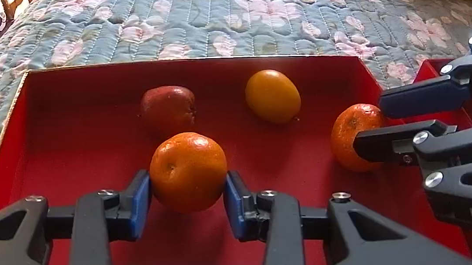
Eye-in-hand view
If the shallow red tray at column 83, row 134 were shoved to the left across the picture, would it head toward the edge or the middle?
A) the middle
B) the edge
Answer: B) the edge
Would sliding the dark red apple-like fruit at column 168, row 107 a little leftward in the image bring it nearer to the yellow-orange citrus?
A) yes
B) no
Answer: B) no
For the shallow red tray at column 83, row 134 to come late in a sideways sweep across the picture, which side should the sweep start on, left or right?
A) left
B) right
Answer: B) right
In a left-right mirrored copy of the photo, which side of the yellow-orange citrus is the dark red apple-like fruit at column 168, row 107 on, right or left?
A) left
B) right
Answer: B) right
